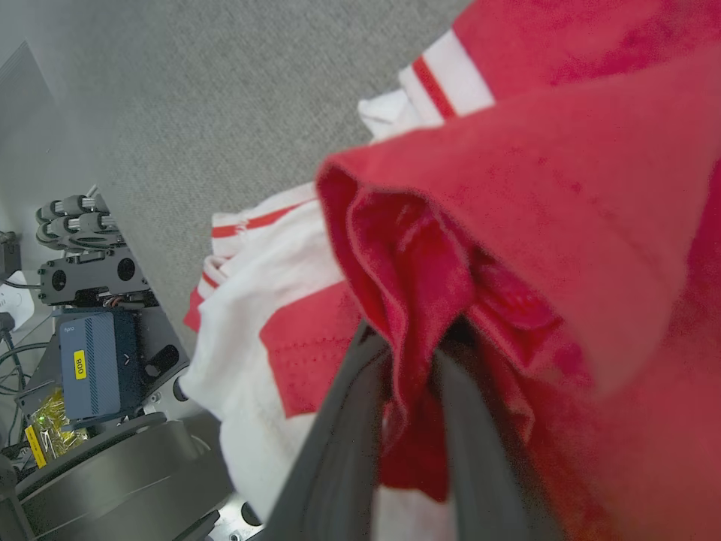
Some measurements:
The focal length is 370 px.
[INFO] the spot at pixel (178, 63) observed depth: 15.2 cm
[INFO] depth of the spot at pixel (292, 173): 13.3 cm
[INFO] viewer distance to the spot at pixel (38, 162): 67.4 cm
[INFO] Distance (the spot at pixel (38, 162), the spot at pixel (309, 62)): 77.1 cm
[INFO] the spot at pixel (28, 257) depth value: 67.0 cm
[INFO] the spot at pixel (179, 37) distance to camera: 15.1 cm
